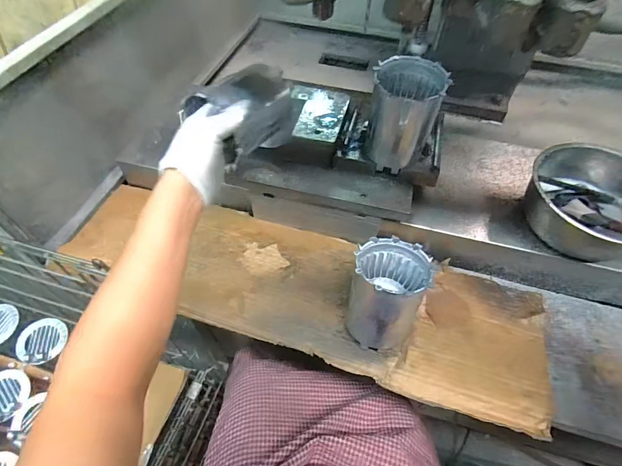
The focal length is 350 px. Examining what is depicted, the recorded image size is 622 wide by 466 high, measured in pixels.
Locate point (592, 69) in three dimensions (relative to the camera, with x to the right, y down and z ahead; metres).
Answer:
(0.809, -0.463, 1.058)

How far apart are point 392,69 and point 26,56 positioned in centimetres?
48.9

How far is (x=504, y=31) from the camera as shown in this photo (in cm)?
23.8

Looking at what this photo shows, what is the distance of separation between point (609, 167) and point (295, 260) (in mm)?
501

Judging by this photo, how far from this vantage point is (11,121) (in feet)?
1.644

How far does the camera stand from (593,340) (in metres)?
0.492

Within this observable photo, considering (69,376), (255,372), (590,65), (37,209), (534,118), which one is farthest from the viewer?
(590,65)

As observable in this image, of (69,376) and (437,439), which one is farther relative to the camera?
(437,439)

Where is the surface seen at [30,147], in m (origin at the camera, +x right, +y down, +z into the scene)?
(-0.412, -0.124, 0.533)

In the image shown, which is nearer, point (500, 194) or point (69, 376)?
point (69, 376)

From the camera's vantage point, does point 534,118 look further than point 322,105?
Yes

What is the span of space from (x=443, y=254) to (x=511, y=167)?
209 mm

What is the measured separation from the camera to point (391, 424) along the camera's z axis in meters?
0.579

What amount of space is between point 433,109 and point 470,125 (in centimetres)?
51.8

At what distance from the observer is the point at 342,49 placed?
111.0 cm

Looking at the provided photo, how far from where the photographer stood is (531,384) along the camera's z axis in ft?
1.436

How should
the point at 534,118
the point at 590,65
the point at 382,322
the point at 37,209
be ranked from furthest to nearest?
the point at 590,65
the point at 534,118
the point at 37,209
the point at 382,322

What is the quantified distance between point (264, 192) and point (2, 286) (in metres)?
0.555

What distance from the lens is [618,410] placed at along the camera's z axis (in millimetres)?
427

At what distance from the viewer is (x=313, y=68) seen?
110.2cm

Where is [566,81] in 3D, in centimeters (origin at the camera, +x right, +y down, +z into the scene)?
(74.5, -43.6, 106.8)

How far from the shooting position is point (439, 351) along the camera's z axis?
0.471 m

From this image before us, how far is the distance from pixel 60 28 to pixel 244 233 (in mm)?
388
